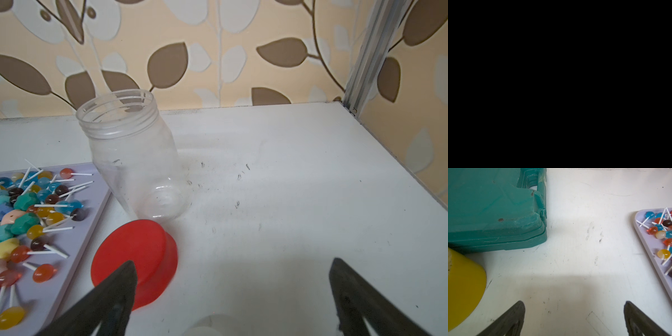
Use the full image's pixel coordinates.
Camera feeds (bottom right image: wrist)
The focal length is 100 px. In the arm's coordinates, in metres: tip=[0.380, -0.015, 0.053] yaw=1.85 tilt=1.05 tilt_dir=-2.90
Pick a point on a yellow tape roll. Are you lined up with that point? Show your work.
Yellow tape roll: at (460, 285)
Spot straight below the gripper: (572, 309)
Error right in the image ~ -0.122 m
Error up in the image ~ 0.020 m
Image right, in the arm's axes = (cos(yaw), sin(yaw)) = (cos(1.85), sin(1.85)) = (-0.276, 0.961)
Image up, in the arm's axes = (-sin(yaw), cos(yaw)) = (-0.961, -0.276)
Move = error right * image right + error up * image up = -0.122 * (-0.276, 0.961) + 0.020 * (-0.961, -0.276) = (0.014, -0.123) m
New position = tip + move = (0.380, -0.015) + (0.014, -0.123) = (0.394, -0.138) m
Distance to move = sqrt(0.014**2 + (-0.123)**2) = 0.124 m
Lined up (within 0.02 m)? 0.124 >= 0.02, so no
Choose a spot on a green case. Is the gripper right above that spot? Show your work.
Green case: at (486, 207)
Spot straight below the gripper: (572, 309)
Error right in the image ~ -0.118 m
Error up in the image ~ 0.108 m
Image right, in the arm's axes = (cos(yaw), sin(yaw)) = (cos(1.85), sin(1.85)) = (-0.276, 0.961)
Image up, in the arm's axes = (-sin(yaw), cos(yaw)) = (-0.961, -0.276)
Move = error right * image right + error up * image up = -0.118 * (-0.276, 0.961) + 0.108 * (-0.961, -0.276) = (-0.071, -0.143) m
New position = tip + move = (0.380, -0.015) + (-0.071, -0.143) = (0.309, -0.158) m
Distance to move = sqrt((-0.071)**2 + (-0.143)**2) = 0.160 m
Lined up (within 0.02 m)? 0.160 >= 0.02, so no
